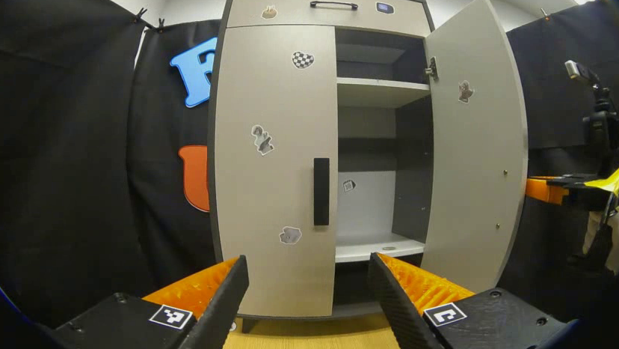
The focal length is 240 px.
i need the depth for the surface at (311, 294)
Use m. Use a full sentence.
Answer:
The estimated depth of the surface at (311, 294) from the camera is 0.504 m.
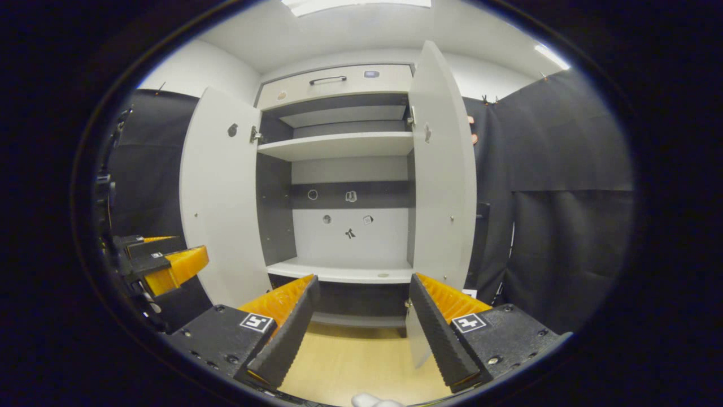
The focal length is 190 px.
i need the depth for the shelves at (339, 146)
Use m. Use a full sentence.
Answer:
The estimated depth of the shelves at (339, 146) from the camera is 0.511 m.
